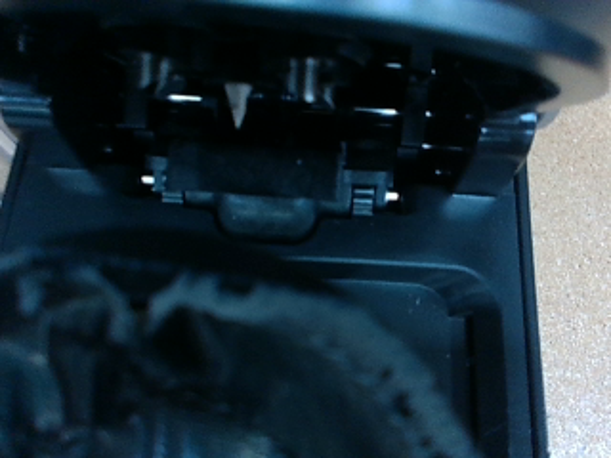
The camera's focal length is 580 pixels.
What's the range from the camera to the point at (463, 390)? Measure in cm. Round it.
13cm.
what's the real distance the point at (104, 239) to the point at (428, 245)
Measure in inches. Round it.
3in.
